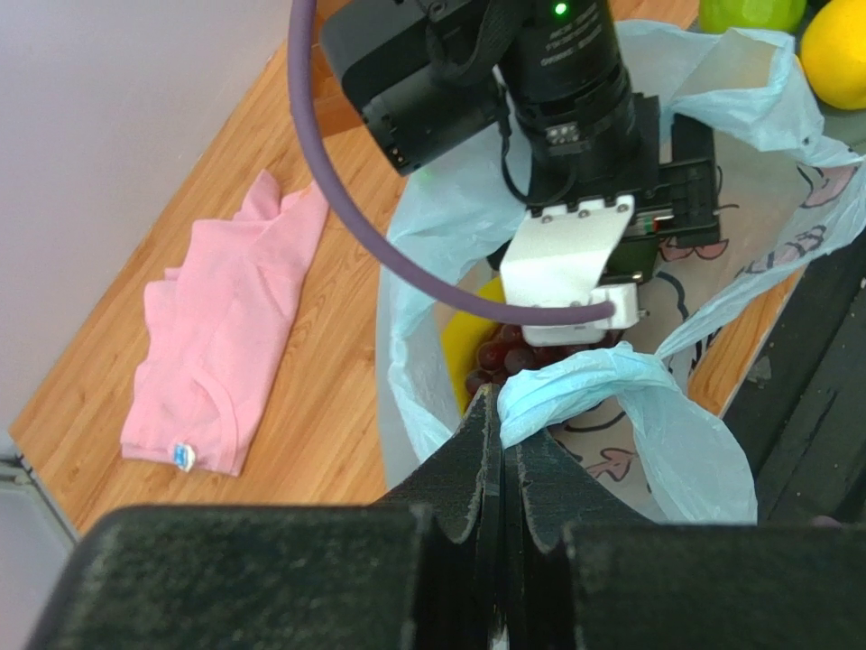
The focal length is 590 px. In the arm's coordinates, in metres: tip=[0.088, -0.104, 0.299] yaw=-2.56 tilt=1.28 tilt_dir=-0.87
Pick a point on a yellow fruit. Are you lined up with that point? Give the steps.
Yellow fruit: at (865, 43)
Spot straight below the gripper: (667, 507)
Error right in the picture ≈ 0.162 m
Error up in the picture ≈ 0.276 m
Picture right, in the arm's axes = (cos(yaw), sin(yaw)) = (cos(-2.56), sin(-2.56)) = (-0.836, -0.549)
Picture up, in the arm's axes = (-sin(yaw), cos(yaw)) = (0.549, -0.836)
Move = error right * picture right + error up * picture up = 0.162 * (-0.836, -0.549) + 0.276 * (0.549, -0.836) = (0.016, -0.320) m
Goal = tip + move = (0.088, -0.104) + (0.016, -0.320) = (0.104, -0.424) m
Distance to move = sqrt(0.016^2 + (-0.320)^2) = 0.320 m
Lined up (within 0.02 m)? 0.320 >= 0.02, so no
